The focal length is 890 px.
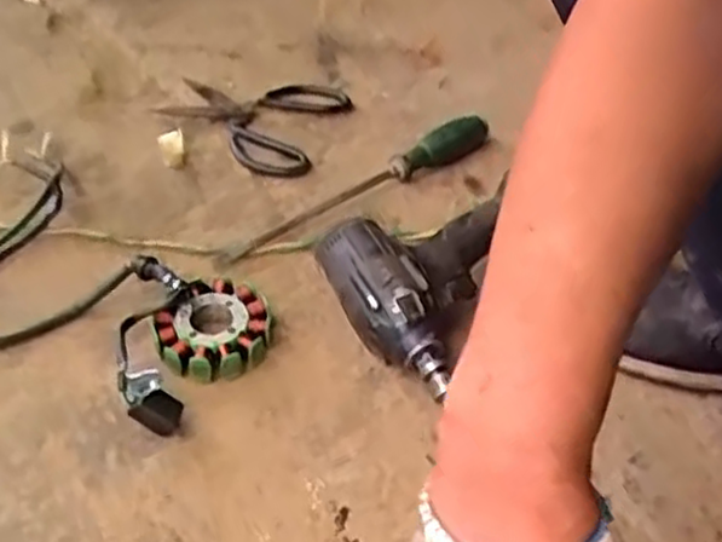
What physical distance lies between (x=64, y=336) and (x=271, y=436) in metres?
0.176

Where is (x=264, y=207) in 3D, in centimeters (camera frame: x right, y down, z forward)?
(-8.9, -5.9, 82.4)

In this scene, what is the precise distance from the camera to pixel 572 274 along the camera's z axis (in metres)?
0.366

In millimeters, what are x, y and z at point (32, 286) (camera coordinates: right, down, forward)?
(-273, 13, 735)

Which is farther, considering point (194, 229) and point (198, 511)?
point (194, 229)

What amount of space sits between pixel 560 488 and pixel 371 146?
61.7cm

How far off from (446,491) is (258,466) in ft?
0.836

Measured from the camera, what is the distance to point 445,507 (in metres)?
0.379

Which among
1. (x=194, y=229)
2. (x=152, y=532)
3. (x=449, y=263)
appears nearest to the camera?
(x=152, y=532)

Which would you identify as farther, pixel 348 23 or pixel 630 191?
pixel 348 23

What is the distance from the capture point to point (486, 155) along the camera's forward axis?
0.889 meters

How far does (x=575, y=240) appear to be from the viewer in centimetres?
36.8

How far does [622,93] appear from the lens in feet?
1.211

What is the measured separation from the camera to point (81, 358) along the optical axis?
2.150ft

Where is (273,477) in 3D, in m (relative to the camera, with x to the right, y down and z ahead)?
(-0.059, 0.140, 0.604)

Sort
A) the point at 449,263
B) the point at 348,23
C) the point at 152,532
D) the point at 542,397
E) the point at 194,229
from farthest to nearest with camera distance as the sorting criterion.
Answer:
the point at 348,23, the point at 194,229, the point at 449,263, the point at 152,532, the point at 542,397

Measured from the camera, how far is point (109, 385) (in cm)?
63.7

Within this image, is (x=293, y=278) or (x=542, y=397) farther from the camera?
(x=293, y=278)

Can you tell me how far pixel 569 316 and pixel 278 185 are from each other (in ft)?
1.641

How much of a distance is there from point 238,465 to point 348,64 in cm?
57.1

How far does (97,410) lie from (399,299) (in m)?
0.227

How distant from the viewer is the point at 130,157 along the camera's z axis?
32.78 inches

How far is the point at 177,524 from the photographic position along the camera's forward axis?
21.90 inches
